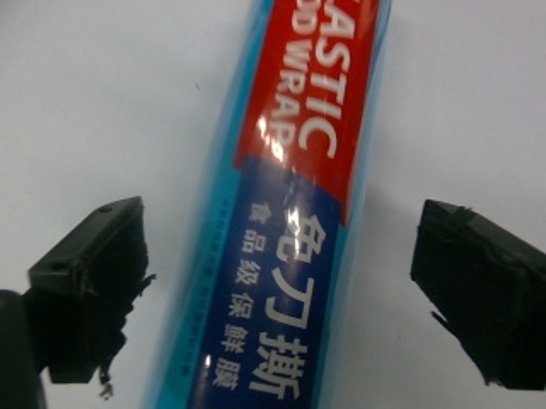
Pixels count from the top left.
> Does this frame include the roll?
Yes.
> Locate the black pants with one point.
I'd need a view that shows the black pants, and this one doesn't.
